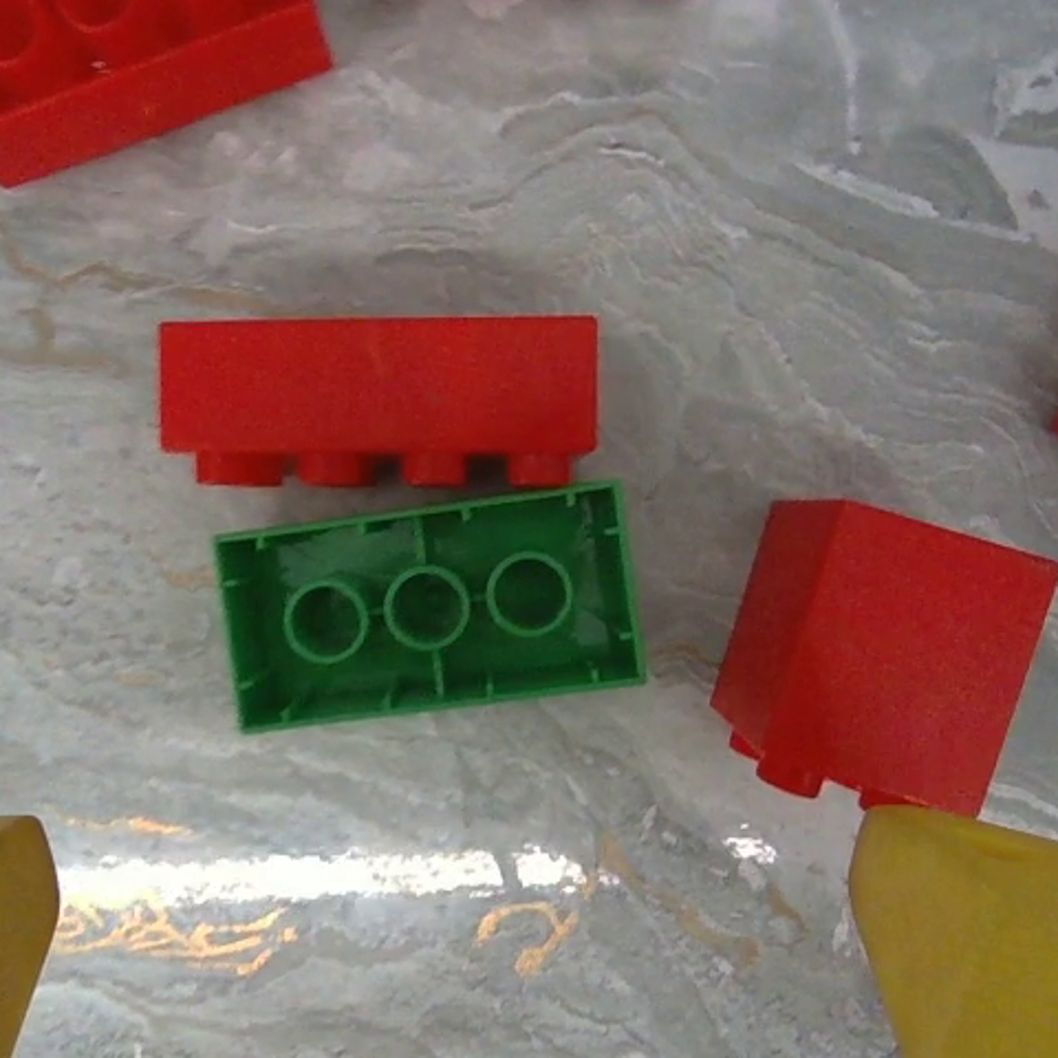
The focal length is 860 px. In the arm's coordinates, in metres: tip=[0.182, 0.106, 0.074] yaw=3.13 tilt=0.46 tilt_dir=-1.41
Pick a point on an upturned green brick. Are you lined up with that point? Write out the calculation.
Upturned green brick: at (428, 607)
Going straight down, the gripper lands at: (483, 732)
Gap right in the picture ≈ -0.008 m
Gap up in the picture ≈ 0.024 m
Picture right, in the arm's axes = (cos(yaw), sin(yaw)) = (cos(3.13), sin(3.13)) = (-1.000, 0.012)
Picture up, in the arm's axes = (-sin(yaw), cos(yaw)) = (-0.012, -1.000)
Move = gap right × picture right + gap up × picture up = -0.008 × (-1.000, 0.012) + 0.024 × (-0.012, -1.000) = (0.008, -0.024) m
Goal = tip + move = (0.182, 0.106) + (0.008, -0.024) = (0.190, 0.082) m
Length of the move = √(0.008² + (-0.024)²) = 0.025 m
Lined up (within 0.02 m)? 0.025 ≥ 0.02, so no
